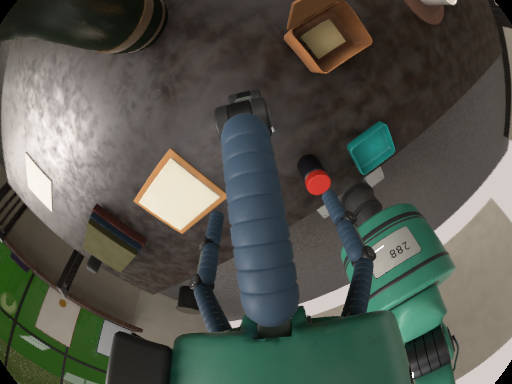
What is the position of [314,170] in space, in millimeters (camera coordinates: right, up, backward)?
(111, 41, -338)

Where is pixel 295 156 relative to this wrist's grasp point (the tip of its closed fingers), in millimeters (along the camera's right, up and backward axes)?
(76, 64, -214)

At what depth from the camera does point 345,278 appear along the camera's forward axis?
2.518 metres

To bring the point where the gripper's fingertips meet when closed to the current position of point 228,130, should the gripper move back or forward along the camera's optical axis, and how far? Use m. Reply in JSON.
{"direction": "back", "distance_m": 0.123}

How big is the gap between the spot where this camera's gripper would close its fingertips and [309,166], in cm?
20.3

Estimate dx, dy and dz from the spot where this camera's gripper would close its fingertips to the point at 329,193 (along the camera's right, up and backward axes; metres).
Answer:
(0.066, -0.015, -0.005)

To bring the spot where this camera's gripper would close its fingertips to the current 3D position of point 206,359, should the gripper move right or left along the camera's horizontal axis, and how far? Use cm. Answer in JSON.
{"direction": "left", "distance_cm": 2.3}

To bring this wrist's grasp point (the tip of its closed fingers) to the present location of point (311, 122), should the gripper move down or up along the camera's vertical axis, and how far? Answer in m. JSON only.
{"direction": "up", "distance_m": 0.127}

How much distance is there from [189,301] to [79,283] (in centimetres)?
184.5

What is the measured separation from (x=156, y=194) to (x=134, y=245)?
0.242 m

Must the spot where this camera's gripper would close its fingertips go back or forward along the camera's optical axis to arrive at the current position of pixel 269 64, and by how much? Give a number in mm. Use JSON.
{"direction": "forward", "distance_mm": 97}

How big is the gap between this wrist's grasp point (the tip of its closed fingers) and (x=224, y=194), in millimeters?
277

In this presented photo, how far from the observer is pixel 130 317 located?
201.0cm

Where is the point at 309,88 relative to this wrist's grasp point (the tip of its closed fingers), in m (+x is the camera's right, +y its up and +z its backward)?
(0.091, 0.182, -0.124)

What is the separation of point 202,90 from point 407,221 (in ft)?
1.954

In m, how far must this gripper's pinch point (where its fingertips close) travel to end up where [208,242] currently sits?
0.083

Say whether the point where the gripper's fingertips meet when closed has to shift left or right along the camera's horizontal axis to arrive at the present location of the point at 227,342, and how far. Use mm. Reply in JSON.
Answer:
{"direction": "left", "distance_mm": 17}

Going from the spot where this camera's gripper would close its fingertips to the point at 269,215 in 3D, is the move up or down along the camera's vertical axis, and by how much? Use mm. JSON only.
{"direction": "down", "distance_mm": 19}

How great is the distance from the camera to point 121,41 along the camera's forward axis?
150 millimetres

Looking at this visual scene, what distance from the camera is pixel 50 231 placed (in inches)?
61.74
